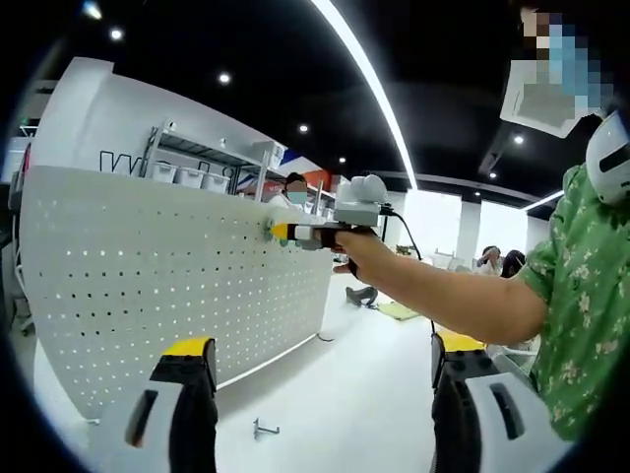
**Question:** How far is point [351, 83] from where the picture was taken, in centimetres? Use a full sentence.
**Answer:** Looking through the camera, point [351, 83] is about 206.5 centimetres away.

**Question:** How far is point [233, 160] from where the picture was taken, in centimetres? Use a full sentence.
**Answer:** Looking through the camera, point [233, 160] is about 243.9 centimetres away.

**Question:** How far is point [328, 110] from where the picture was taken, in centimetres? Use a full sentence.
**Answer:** Looking through the camera, point [328, 110] is about 284.3 centimetres away.

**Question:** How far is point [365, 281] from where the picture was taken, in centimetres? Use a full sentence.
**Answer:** Looking through the camera, point [365, 281] is about 29.1 centimetres away.

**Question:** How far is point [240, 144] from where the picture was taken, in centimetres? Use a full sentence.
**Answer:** Looking through the camera, point [240, 144] is about 286.0 centimetres away.

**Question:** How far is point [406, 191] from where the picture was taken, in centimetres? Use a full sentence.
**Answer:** Looking through the camera, point [406, 191] is about 559.7 centimetres away.

